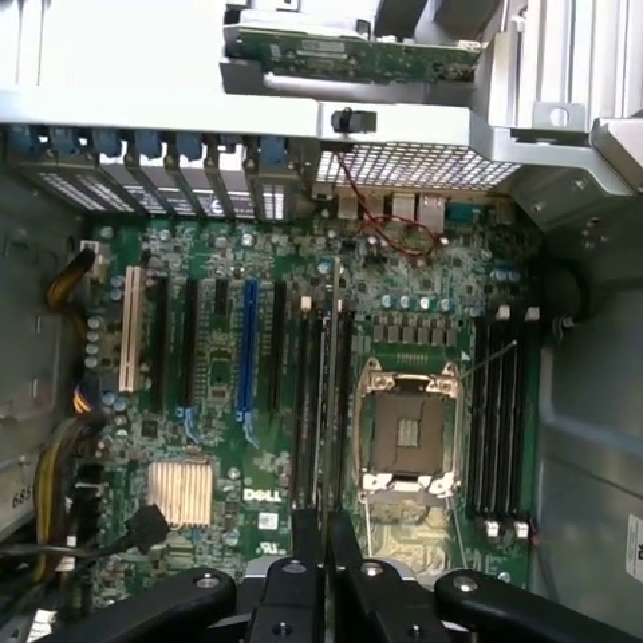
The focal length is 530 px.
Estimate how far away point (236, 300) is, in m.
0.376
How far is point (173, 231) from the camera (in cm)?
37.8
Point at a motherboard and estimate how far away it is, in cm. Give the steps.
Pixel: (277, 369)
Edges: (104, 408), (535, 389)
Span in the image = √((535 - 104)² + (408 - 389)²) = 431 px
Real span ≈ 30.6 cm
Depth = focal length · real span / span in the image = 530 · 30.6 / 431 = 37.6 cm
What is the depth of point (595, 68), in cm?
40.1
